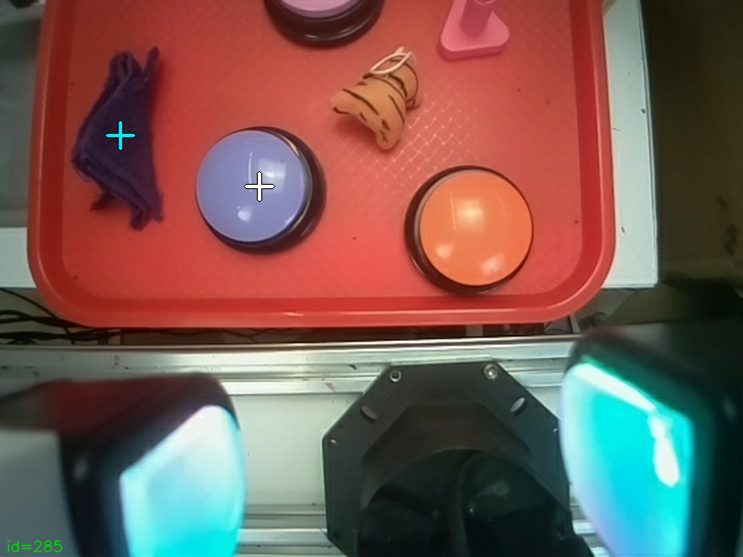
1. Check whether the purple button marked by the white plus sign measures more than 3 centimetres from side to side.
yes
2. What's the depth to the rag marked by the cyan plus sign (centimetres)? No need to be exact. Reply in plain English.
I'd estimate 28 centimetres.
